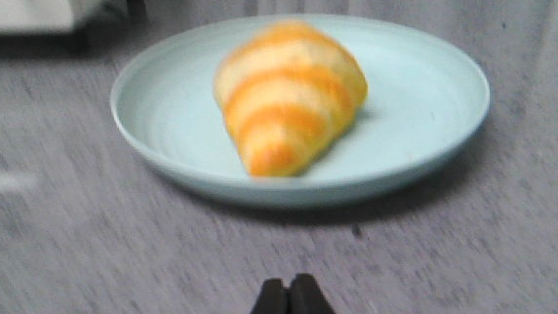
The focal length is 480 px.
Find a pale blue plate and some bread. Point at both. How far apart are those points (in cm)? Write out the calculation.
Pale blue plate: at (426, 105), depth ≈ 28.9 cm
Bread: at (292, 88), depth ≈ 23.7 cm
Offset across the image ≈ 8.1 cm
Depth offset = 28.9 − 23.7 = 5.2 cm
Distance = √(offset across the image² + depth offset²) = √(8.1² + 5.2²) = 9.6 cm
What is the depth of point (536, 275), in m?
0.18
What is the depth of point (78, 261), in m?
0.20
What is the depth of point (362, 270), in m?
0.19
